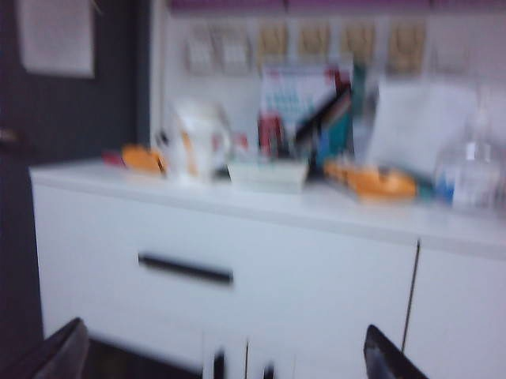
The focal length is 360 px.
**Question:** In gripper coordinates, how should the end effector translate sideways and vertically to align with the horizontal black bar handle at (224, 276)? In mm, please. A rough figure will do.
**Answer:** left by 43 millimeters; down by 279 millimeters

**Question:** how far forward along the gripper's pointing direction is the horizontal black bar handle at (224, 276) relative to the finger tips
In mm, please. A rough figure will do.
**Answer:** 293 millimeters

